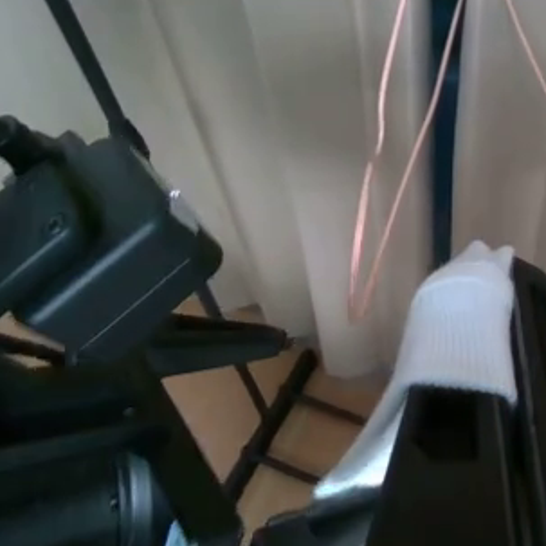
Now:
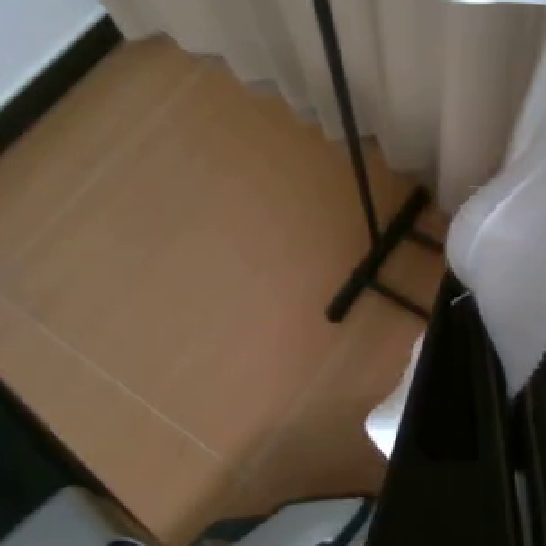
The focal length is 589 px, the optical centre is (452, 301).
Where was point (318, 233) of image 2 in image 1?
[203, 414]
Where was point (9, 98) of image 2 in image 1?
out of view
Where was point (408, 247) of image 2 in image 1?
[299, 414]
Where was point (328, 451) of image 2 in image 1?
out of view
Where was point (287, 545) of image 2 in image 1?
out of view
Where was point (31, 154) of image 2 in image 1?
out of view
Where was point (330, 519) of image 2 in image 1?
out of view
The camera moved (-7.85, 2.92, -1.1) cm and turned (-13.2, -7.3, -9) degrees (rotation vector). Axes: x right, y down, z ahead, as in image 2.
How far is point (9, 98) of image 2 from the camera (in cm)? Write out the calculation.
In image 1: out of view, so can't triangulate
Depth ≈ 153.2 cm
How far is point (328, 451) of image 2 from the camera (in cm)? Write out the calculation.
In image 1: out of view, so can't triangulate
Depth ≈ 127.1 cm
